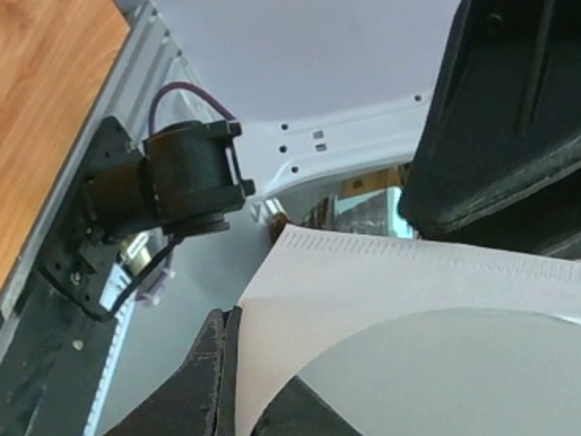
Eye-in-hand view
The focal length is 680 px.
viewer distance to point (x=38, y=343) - 49.1 cm
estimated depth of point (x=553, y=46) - 18.7 cm
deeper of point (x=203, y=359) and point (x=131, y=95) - Point (x=131, y=95)
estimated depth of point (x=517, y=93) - 18.1 cm
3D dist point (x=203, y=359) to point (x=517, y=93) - 11.6 cm
